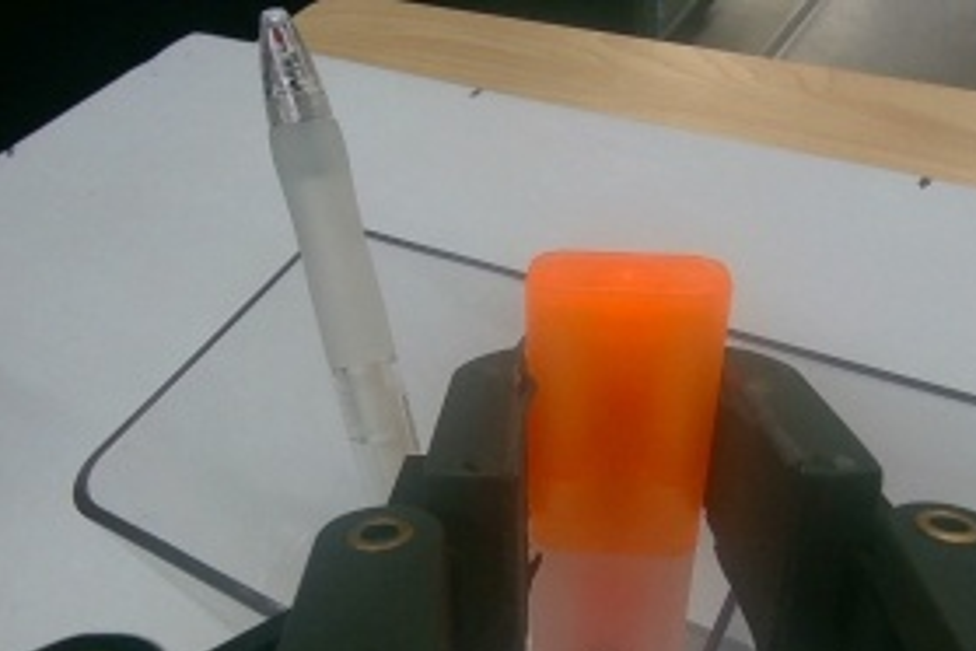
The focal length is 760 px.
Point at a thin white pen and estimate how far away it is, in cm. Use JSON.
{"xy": [313, 162], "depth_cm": 11.7}
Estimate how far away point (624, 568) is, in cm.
10.0
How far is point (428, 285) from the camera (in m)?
0.27
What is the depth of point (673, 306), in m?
0.09
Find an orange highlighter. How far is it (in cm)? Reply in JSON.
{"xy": [624, 309], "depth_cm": 9.4}
